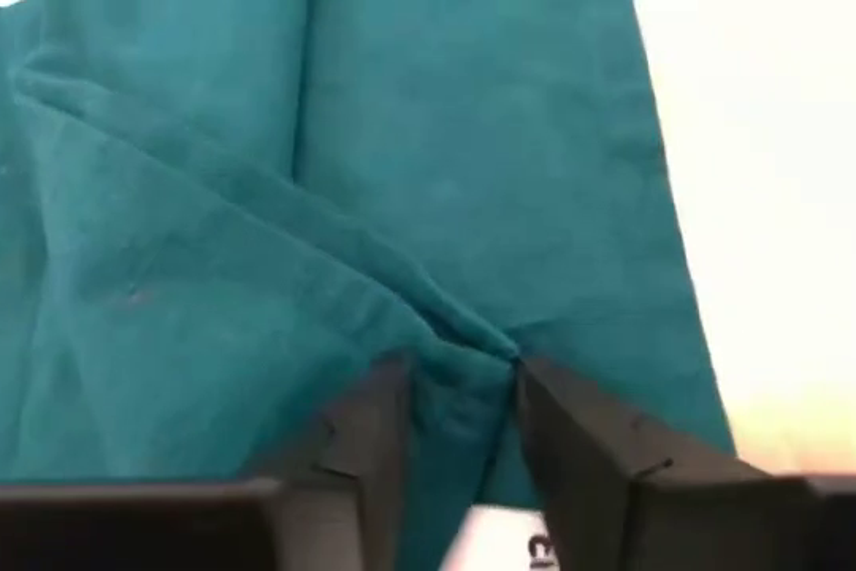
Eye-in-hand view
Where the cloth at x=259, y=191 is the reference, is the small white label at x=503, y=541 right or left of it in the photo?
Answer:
right
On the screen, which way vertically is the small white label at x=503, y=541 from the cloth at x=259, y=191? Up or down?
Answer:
down
